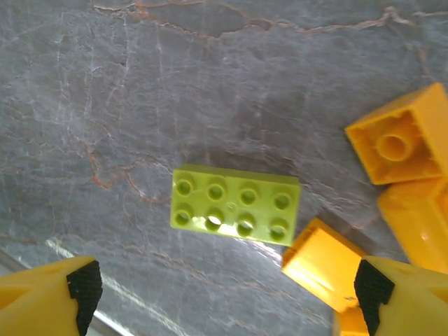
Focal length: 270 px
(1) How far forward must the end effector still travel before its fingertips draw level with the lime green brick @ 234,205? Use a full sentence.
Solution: The approach-axis offset between the TCP and the lime green brick @ 234,205 is 4.5 cm.
